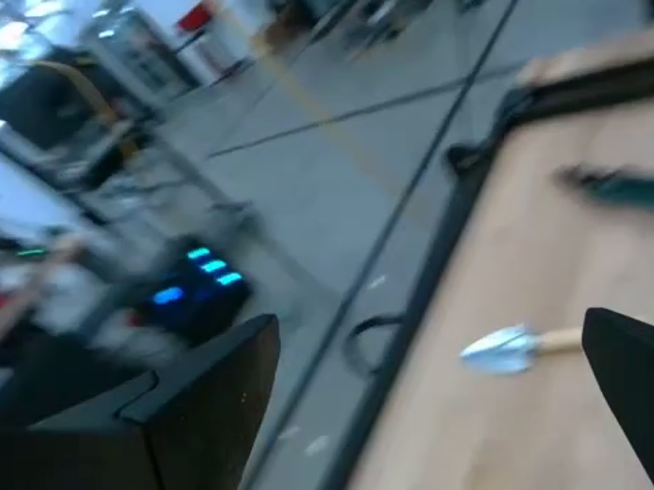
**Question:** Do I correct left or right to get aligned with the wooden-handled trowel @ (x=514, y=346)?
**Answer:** right

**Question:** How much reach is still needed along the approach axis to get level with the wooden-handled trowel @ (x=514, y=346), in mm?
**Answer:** 265

